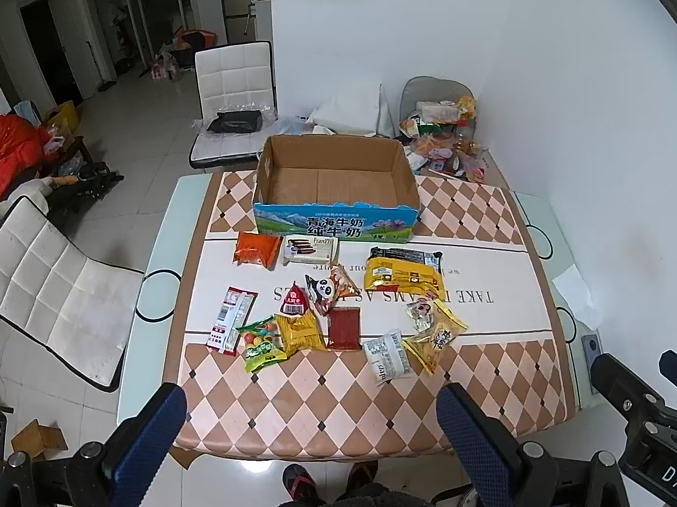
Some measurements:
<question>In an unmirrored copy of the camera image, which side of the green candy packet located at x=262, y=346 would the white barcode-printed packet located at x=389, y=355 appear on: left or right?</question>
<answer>right</answer>
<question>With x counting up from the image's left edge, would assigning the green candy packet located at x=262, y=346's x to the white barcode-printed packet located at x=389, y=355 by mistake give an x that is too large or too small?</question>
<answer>too small</answer>
